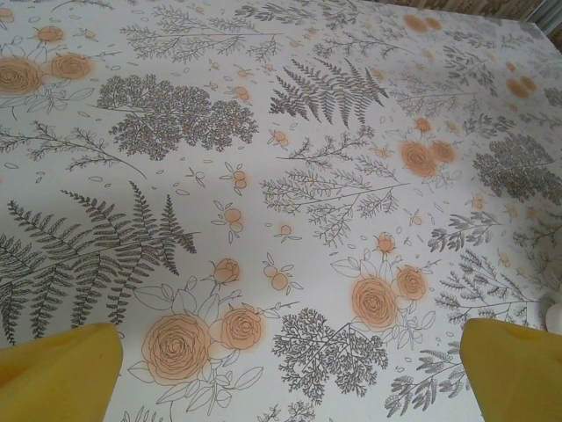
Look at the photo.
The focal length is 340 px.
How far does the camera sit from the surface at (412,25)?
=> 0.496 meters.
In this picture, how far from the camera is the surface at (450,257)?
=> 0.312 meters.
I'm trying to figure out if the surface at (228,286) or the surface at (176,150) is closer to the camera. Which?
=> The surface at (228,286).
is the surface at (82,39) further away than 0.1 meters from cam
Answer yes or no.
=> Yes.
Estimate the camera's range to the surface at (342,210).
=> 0.297 meters.
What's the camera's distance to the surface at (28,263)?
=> 0.204 meters.
